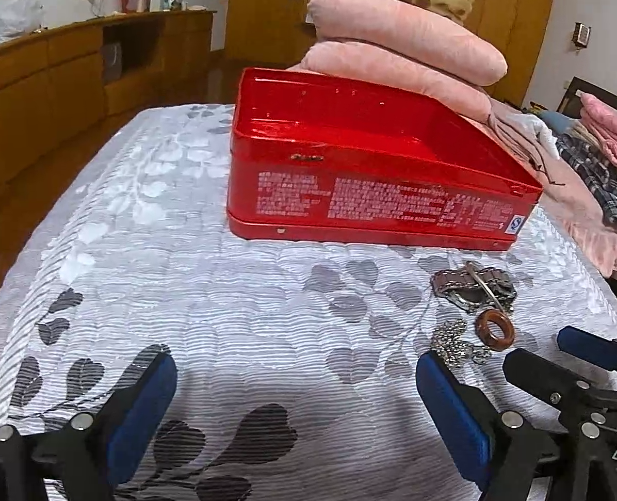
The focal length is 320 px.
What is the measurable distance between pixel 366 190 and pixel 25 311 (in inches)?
8.48

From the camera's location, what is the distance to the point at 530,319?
18.8 centimetres

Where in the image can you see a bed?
[584,226]

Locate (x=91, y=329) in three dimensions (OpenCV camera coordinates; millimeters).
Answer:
(-109, 39, 129)

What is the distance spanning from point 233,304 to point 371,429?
0.302 ft

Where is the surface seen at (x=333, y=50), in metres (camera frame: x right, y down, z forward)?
(0.083, -0.619, 0.842)

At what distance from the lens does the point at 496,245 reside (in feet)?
0.786

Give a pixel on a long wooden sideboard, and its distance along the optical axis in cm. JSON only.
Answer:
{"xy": [54, 80], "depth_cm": 95.4}

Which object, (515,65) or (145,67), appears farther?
(515,65)

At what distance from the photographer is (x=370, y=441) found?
11.6 centimetres

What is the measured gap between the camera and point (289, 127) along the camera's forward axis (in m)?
0.360

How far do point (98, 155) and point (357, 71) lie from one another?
0.828 meters

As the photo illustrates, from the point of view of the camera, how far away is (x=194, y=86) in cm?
210.1

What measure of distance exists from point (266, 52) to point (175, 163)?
3.811 meters

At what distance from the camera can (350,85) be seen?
34.8 cm

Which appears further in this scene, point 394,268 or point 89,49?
point 89,49

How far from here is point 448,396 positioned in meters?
0.084

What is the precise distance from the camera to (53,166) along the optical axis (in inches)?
41.68

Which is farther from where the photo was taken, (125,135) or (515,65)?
(515,65)
